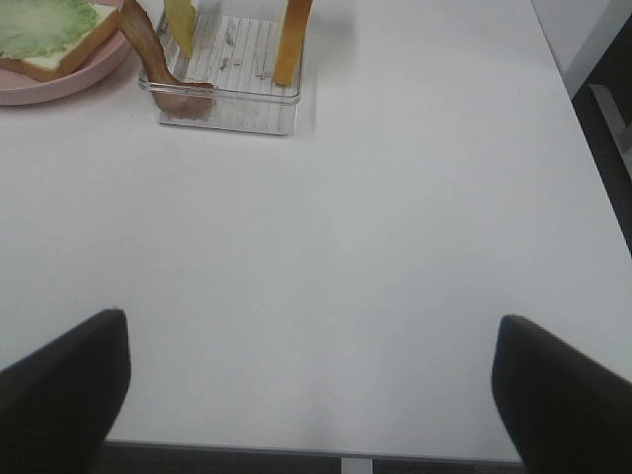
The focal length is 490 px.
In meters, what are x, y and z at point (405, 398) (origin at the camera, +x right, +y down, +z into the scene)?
(0.059, 0.118, 0.327)

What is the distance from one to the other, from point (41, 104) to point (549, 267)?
452mm

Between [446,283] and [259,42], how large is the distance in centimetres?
31.5

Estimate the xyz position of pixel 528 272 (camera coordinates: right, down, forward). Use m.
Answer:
(0.167, 0.042, 0.392)

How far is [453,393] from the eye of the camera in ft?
1.09

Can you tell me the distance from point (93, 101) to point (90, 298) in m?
0.20

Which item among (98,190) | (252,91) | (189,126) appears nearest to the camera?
(98,190)

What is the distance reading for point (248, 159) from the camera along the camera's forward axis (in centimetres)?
42.8

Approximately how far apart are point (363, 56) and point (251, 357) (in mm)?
338

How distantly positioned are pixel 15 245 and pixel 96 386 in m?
0.31

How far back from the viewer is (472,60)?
534 mm

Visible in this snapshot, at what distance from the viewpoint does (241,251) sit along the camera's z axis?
0.38 meters

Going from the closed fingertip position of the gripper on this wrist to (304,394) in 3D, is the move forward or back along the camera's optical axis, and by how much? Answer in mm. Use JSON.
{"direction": "forward", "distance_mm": 202}

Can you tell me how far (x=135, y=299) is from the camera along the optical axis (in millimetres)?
347

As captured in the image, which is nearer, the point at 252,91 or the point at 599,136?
the point at 252,91

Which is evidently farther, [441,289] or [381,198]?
[381,198]

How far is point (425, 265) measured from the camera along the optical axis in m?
0.39

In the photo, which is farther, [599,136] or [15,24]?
[599,136]

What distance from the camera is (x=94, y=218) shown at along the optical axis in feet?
1.25

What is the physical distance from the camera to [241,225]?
0.39 meters

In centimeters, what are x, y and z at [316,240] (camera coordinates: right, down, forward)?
(0.0, 1.7, 38.9)

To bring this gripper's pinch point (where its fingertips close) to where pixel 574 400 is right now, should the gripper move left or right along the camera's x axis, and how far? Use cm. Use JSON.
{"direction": "right", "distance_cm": 4.7}

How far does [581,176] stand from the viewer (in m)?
0.46

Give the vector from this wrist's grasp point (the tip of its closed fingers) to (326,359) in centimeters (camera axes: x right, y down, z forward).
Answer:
(0.7, 6.5, 21.6)

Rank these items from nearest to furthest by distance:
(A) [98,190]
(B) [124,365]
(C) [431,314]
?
(B) [124,365], (C) [431,314], (A) [98,190]

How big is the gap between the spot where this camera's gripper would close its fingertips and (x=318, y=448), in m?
0.21

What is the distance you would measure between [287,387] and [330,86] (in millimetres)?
295
